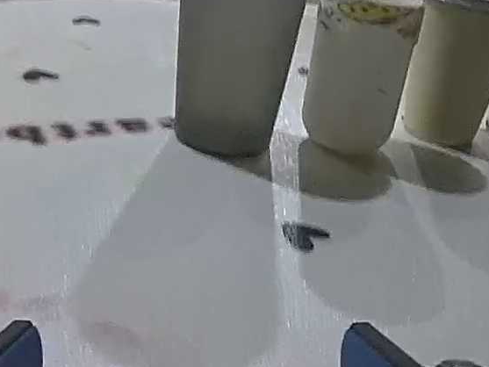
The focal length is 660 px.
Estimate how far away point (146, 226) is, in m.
0.302
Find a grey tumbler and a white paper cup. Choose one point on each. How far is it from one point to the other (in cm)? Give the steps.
Grey tumbler: at (239, 2), depth ~ 33.7 cm
White paper cup: at (366, 25), depth ~ 35.6 cm
Difference in the image plane ~ 7.4 cm
Depth difference = 35.6 - 33.7 = 1.9 cm
Straight-line distance = sqrt(difference in the image plane**2 + depth difference**2) = sqrt(7.4**2 + 1.9**2) = 7.6 cm
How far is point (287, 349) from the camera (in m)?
0.237
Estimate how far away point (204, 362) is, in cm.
22.6
